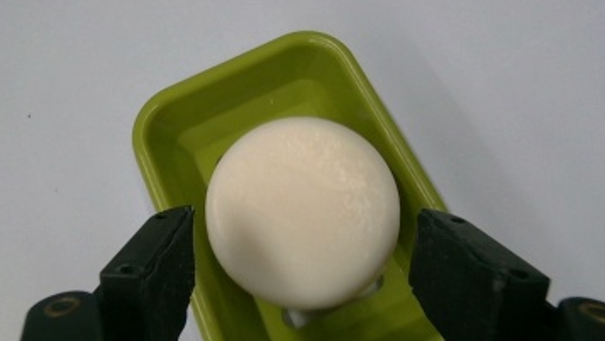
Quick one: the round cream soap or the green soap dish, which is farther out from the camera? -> The green soap dish.
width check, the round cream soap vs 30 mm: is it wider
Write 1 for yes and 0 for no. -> 1
